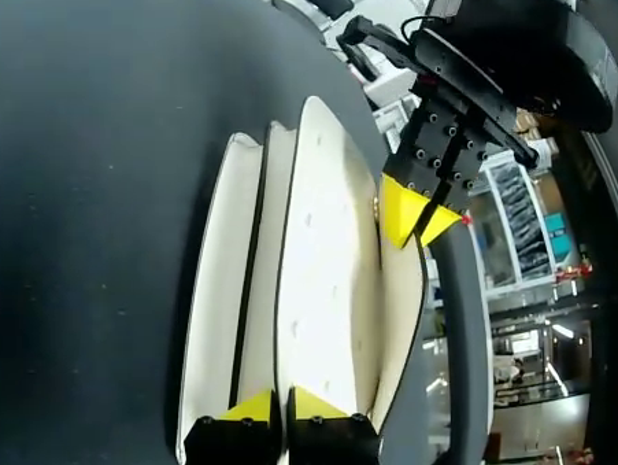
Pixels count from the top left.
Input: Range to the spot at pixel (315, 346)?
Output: 117 mm.
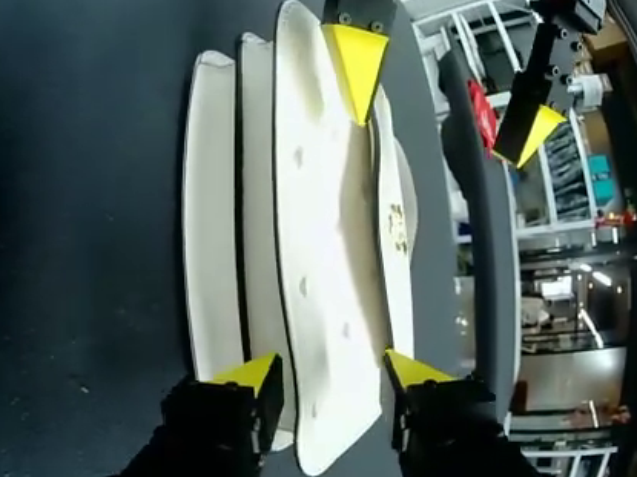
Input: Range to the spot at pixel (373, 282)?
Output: 157 mm.
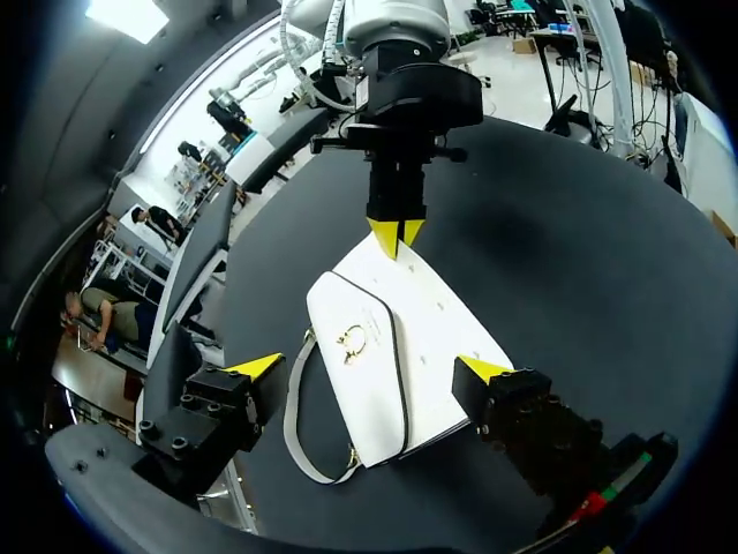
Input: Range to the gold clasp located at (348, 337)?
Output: 207 mm.
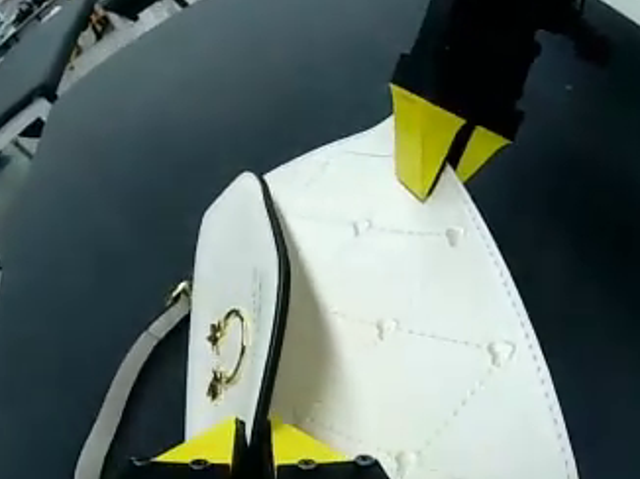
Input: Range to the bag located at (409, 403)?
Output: 119 mm.
